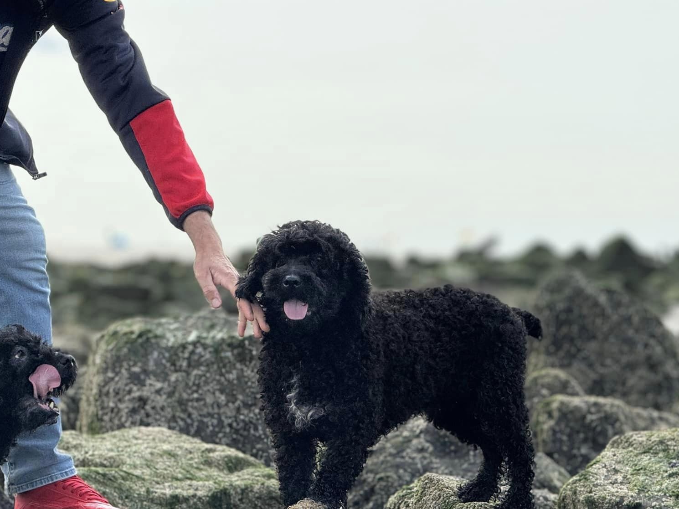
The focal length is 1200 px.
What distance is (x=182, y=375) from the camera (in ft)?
28.0

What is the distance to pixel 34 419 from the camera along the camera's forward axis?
5645 mm

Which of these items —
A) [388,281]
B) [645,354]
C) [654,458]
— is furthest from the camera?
[388,281]

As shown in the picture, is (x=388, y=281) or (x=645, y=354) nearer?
(x=645, y=354)

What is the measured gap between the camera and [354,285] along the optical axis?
17.5 feet

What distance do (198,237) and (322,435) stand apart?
114 cm

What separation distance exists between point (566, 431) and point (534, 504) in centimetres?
233

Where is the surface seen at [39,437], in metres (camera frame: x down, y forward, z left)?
(0.95, 6.21, 1.56)

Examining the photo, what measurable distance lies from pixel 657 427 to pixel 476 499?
3.60 metres

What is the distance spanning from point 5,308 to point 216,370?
2.59 meters

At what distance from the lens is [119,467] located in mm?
7143

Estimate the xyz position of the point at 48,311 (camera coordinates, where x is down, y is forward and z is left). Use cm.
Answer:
(30, 624, 151)

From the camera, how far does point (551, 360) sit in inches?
460

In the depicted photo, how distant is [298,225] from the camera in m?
5.29

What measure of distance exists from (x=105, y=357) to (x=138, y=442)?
1.15 metres

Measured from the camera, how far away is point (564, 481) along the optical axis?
314 inches

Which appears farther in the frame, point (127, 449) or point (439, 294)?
point (127, 449)

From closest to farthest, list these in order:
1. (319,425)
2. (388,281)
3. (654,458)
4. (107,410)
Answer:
(319,425), (654,458), (107,410), (388,281)

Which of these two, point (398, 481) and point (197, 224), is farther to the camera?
point (398, 481)

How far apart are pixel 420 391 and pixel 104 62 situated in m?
2.30

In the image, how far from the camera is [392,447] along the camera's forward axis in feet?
27.2

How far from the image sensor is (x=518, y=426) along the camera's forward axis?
19.1 feet

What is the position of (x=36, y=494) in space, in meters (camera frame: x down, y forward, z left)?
(1.25, 6.21, 1.57)
